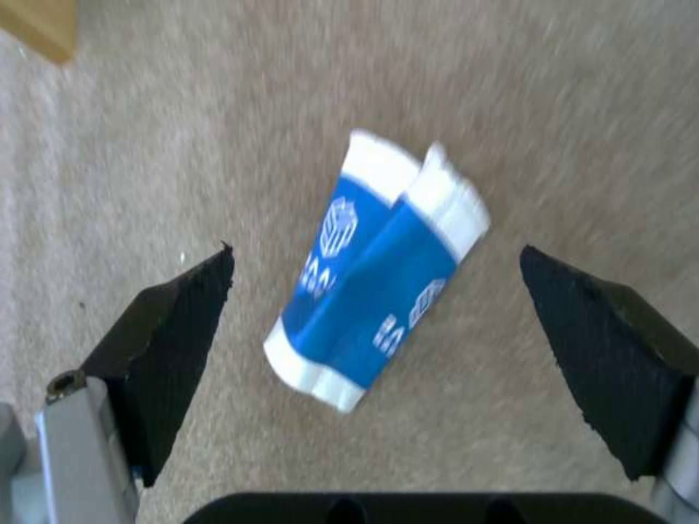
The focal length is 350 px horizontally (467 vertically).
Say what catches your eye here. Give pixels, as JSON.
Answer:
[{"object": "carton", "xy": [379, 270]}]

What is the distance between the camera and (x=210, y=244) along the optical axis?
0.789 ft
